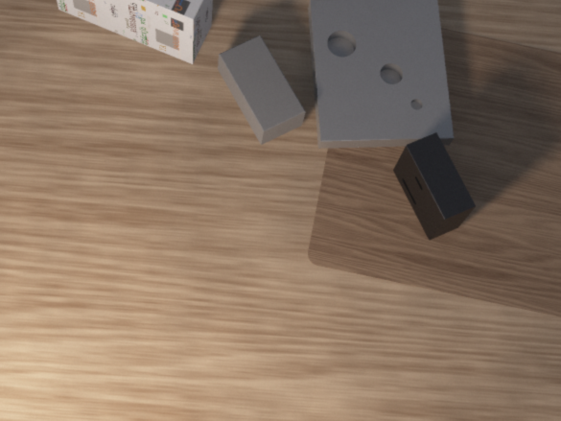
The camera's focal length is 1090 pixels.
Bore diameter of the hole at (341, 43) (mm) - 27 millimeters
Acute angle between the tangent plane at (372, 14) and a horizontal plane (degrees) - 0°
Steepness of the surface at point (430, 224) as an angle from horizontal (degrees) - 90°
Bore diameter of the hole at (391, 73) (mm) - 21 millimeters
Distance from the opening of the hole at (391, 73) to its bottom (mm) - 13 millimeters
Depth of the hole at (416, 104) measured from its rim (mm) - 6 millimeters
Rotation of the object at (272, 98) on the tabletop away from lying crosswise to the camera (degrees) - 61°
